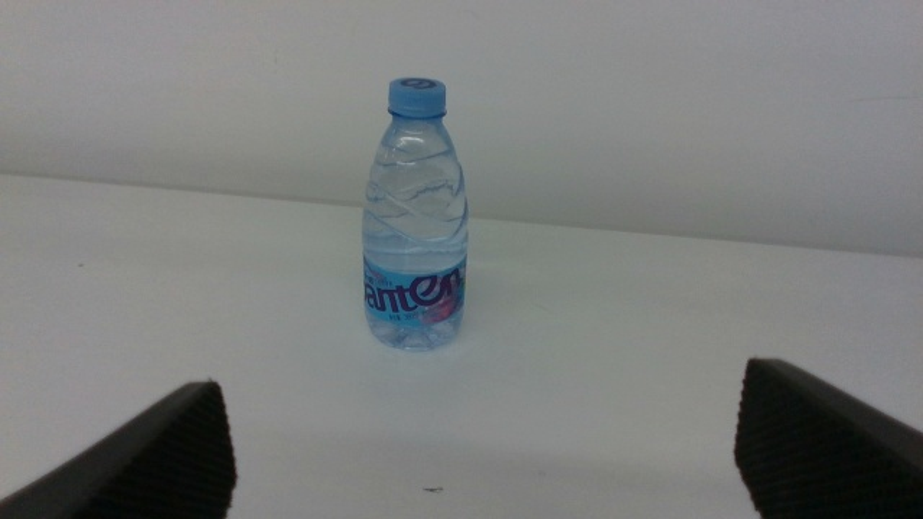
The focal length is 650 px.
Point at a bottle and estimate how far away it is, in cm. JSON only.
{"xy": [414, 215], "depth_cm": 35.7}
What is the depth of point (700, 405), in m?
0.387
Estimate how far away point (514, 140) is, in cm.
60.0
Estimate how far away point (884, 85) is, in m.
0.554
